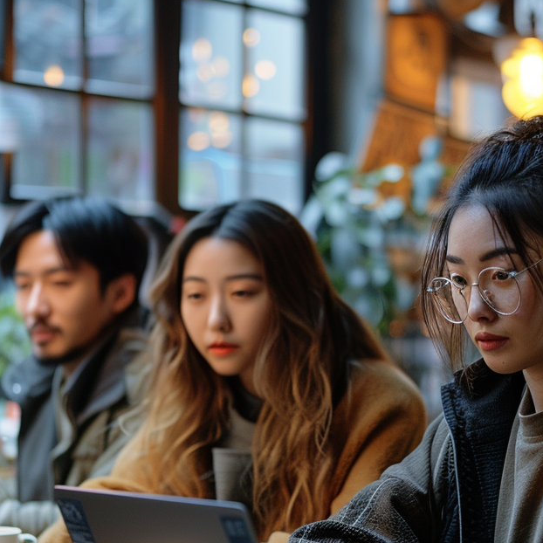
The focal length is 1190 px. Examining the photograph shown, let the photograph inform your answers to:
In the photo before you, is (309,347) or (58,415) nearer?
(309,347)

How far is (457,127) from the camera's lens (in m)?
5.29

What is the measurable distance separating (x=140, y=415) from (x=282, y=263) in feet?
1.75

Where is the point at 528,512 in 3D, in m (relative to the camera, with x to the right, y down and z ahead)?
(0.33, 0.31, 1.52)

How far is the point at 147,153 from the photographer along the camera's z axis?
4.25 m

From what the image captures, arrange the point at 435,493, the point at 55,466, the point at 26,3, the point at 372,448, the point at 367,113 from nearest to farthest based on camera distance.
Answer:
the point at 435,493 < the point at 372,448 < the point at 55,466 < the point at 26,3 < the point at 367,113

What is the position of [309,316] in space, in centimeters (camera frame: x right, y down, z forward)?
(7, 8, 210)

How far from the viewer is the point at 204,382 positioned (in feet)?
7.19

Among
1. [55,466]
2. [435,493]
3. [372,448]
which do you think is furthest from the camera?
[55,466]

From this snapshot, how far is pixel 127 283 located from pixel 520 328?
1.39 metres

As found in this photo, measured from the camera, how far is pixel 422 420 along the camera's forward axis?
203 cm

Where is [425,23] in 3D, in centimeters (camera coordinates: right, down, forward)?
(65, -104, 500)

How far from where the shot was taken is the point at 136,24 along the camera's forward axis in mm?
4243

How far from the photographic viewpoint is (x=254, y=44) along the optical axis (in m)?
4.63

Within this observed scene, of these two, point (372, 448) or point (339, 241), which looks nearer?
point (372, 448)

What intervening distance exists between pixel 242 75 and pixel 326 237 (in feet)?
2.52

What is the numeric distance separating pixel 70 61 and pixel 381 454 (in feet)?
7.96

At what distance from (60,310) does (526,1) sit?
3.76 meters

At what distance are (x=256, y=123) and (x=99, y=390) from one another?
2.24 meters

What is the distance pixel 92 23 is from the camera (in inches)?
161

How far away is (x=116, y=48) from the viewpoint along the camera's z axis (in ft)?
13.7

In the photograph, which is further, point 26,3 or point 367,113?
point 367,113

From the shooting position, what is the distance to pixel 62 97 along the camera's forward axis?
13.0ft
